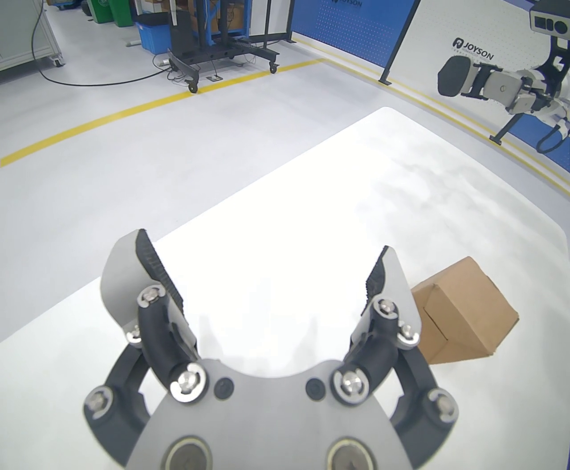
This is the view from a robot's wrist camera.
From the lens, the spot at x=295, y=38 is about 9.9 ft away.
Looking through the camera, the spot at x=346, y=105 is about 6.6 ft away.
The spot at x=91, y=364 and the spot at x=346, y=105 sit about 8.2 ft from each other.
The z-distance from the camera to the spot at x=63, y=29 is 8.2 ft.
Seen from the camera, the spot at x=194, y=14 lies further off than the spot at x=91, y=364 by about 5.3 ft.
